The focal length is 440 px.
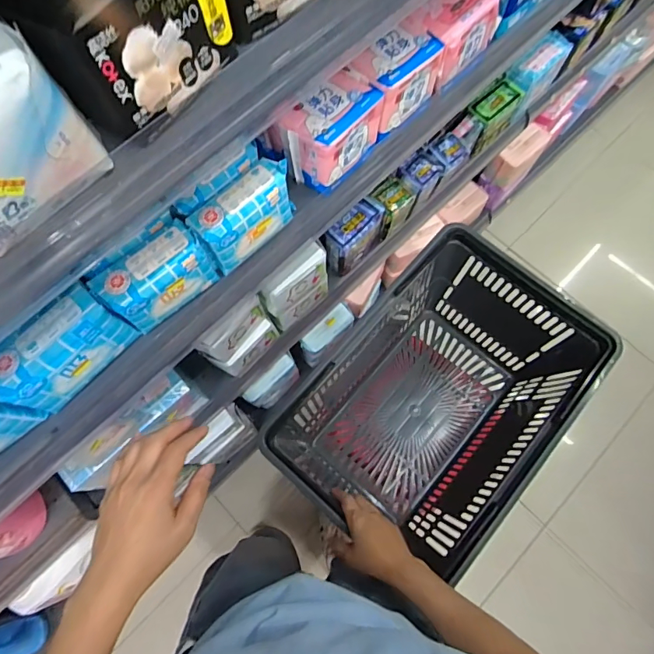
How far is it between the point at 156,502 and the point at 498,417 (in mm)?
623

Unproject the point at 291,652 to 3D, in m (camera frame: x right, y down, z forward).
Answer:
(-0.022, 0.203, 0.276)

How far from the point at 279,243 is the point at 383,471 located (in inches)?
19.38

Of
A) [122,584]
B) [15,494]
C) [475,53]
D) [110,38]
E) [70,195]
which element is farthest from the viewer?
[475,53]

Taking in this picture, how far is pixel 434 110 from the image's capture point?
615 mm

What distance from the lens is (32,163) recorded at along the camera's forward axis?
25.5 cm

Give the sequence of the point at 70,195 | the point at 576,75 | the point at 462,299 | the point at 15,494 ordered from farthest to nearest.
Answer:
the point at 576,75, the point at 462,299, the point at 15,494, the point at 70,195

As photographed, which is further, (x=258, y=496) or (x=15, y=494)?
(x=258, y=496)

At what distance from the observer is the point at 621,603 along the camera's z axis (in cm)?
109.3

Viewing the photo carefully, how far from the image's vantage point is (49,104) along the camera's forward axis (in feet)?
0.793

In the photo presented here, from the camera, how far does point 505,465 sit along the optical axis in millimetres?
635

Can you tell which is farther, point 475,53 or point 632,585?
point 632,585

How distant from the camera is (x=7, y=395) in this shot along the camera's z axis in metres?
0.414

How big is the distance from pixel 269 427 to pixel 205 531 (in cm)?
71.6

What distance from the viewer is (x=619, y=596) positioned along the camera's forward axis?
3.584 ft

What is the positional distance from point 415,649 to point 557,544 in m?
1.131

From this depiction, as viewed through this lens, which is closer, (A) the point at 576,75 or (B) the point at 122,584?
(B) the point at 122,584

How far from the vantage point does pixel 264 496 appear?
1.201 metres

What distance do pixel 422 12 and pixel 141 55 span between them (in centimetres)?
41.8

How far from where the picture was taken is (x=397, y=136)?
1.923 feet

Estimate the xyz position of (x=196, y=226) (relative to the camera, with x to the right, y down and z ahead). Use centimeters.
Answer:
(-13.5, -10.4, 45.6)

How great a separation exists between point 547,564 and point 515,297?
91.9 cm

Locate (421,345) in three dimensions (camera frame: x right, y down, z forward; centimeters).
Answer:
(19.2, 3.7, 89.3)
